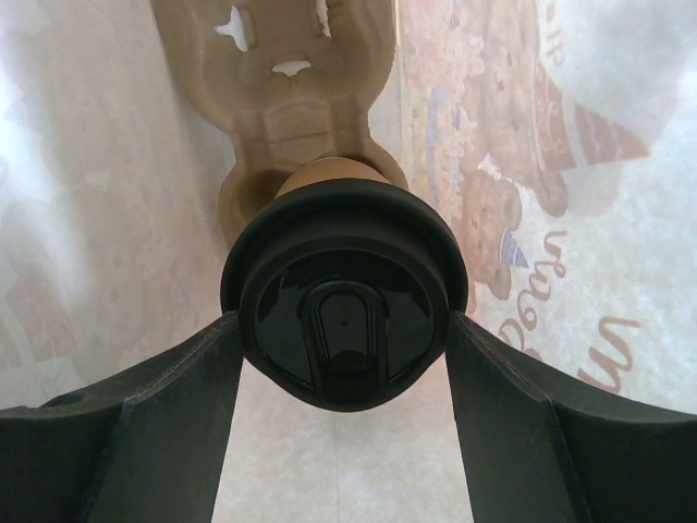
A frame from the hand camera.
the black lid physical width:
0.076 m
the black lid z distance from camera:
0.133 m
